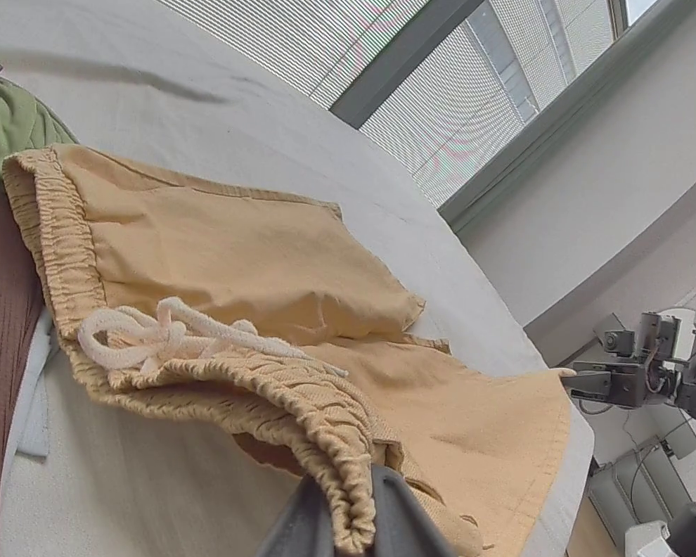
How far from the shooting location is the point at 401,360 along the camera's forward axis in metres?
0.40

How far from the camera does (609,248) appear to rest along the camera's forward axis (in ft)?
5.65

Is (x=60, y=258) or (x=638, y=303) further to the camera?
(x=638, y=303)

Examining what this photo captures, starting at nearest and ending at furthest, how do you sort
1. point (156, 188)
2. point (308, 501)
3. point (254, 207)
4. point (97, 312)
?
point (308, 501), point (97, 312), point (156, 188), point (254, 207)

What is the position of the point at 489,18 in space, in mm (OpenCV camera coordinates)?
(615, -1127, 1312)

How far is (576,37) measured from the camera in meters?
1.54

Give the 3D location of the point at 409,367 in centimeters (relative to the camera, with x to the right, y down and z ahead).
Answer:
(7.0, 10.0, 40.1)

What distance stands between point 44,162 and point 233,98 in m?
0.54

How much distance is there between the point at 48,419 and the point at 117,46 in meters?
0.54

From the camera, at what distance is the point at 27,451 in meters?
0.12

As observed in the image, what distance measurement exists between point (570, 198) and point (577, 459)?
160.1 cm

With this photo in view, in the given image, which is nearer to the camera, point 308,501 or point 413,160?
point 308,501

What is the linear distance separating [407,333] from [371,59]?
133.2cm

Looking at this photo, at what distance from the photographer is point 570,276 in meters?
1.84

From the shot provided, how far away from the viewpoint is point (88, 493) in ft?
0.45

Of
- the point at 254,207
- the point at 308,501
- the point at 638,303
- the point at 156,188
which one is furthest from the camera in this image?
the point at 638,303

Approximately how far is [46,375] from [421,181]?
6.496ft

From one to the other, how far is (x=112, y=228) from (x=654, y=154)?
7.862 ft

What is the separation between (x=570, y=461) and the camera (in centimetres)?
68.5

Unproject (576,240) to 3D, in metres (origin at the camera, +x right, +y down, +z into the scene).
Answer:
(1.279, -0.213, 1.826)

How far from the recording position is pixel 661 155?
5.119 feet

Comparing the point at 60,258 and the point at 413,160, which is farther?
the point at 413,160

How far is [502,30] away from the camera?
1.38m
